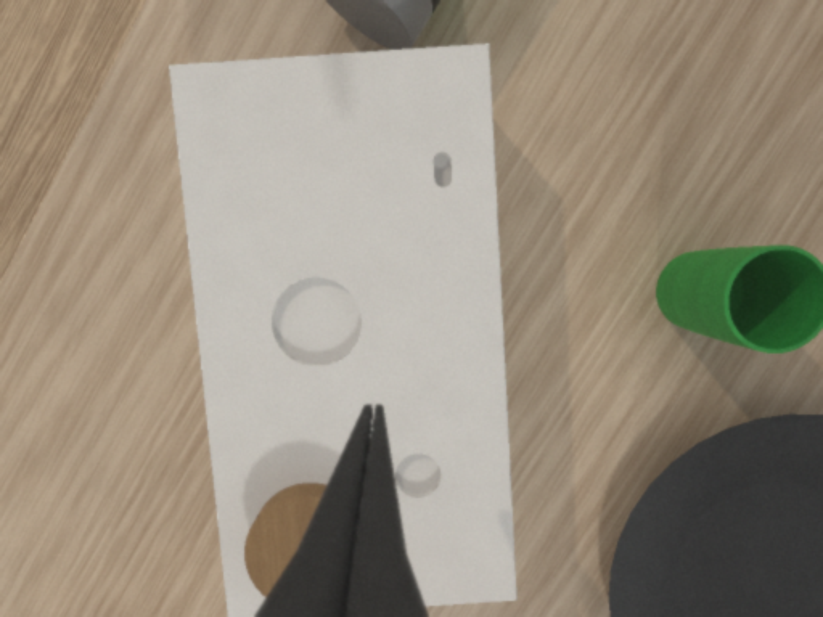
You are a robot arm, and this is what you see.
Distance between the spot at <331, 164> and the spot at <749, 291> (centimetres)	18.7
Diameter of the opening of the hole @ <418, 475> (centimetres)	1.7
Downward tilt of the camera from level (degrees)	85
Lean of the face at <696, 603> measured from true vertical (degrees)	90
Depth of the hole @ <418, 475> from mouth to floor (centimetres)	0.3
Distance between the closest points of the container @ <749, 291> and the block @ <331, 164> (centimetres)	7.9
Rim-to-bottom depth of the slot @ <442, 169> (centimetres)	0.5
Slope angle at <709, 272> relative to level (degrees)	89
